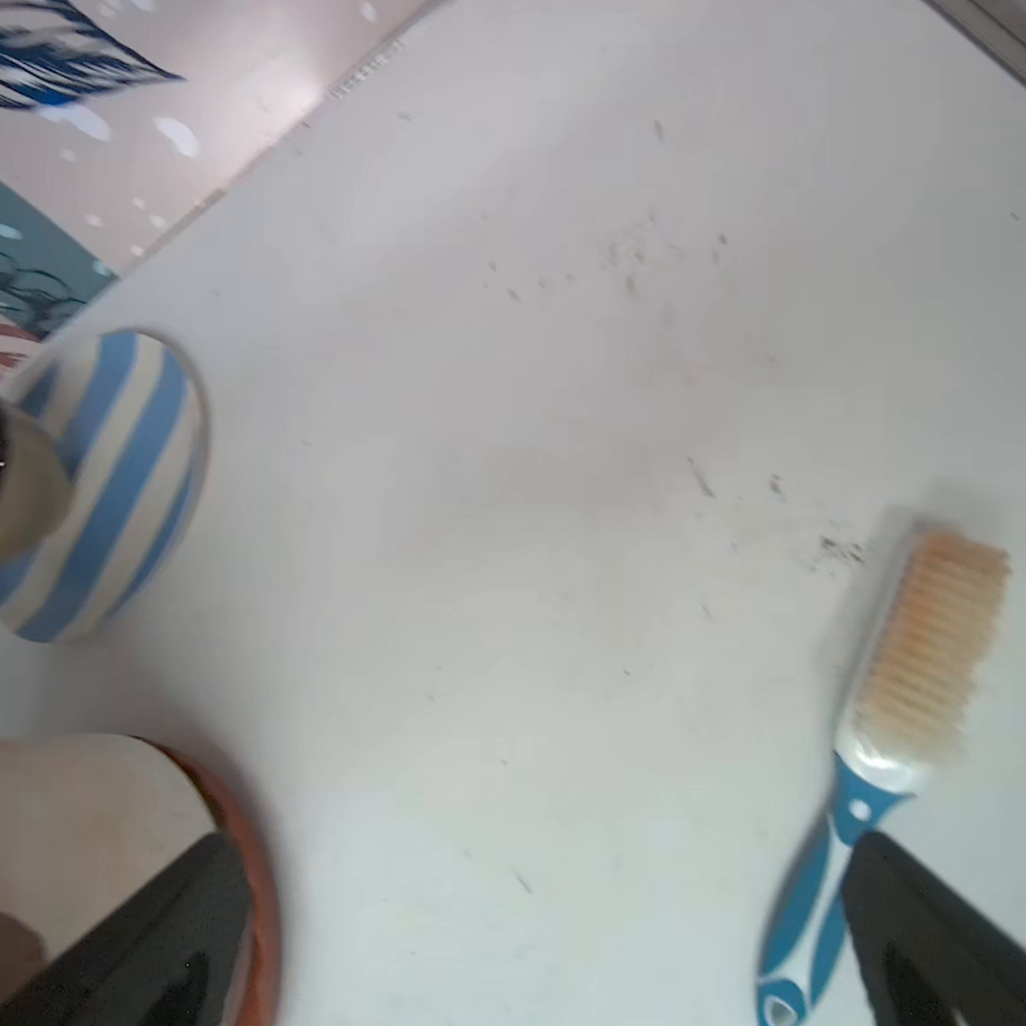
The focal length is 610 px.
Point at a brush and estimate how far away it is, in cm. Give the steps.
Position in the image: (901, 721)
Endpoints: (803, 1020), (961, 536)
Span in pixels = √((961 − 803)² + (1020 − 536)²) = 509 px
Physical span ≈ 17.9 cm
Distance from the camera = focal length × physical span / span in pixels = 610 × 17.9 / 509 = 21.5 cm
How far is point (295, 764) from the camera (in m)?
0.323
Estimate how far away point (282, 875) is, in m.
0.311
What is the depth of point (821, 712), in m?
0.255
